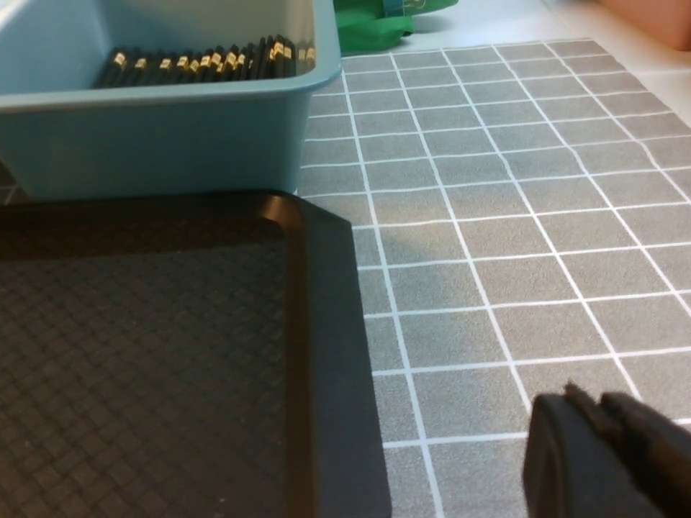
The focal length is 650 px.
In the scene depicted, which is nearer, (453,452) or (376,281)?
(453,452)

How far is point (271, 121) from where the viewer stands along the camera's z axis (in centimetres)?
35.9

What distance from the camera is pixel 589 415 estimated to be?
103 mm

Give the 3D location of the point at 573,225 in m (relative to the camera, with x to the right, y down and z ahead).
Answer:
(0.133, -0.020, 0.384)

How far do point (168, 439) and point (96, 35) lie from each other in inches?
16.82

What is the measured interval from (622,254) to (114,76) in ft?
1.38

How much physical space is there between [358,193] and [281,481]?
215 mm

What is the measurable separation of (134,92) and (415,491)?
0.779 feet

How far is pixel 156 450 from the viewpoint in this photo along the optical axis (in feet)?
0.87

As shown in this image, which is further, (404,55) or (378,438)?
(404,55)

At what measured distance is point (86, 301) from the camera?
34.1 centimetres

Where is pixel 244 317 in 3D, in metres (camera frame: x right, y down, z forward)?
(-0.051, 0.029, 0.326)

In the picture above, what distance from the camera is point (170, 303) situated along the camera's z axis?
0.34 metres

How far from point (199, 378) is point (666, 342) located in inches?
8.57

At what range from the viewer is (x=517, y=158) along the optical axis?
447 mm

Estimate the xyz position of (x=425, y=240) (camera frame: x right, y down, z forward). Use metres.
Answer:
(0.046, -0.011, 0.378)

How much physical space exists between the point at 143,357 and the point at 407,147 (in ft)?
0.81

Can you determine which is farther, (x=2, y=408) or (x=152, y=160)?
(x=152, y=160)

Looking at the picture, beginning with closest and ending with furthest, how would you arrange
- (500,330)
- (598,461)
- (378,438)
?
(598,461)
(378,438)
(500,330)

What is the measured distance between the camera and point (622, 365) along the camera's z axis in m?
0.30

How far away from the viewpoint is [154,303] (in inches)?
13.31

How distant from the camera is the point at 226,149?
1.223 feet

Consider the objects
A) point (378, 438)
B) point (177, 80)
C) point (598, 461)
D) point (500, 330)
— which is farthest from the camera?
point (177, 80)
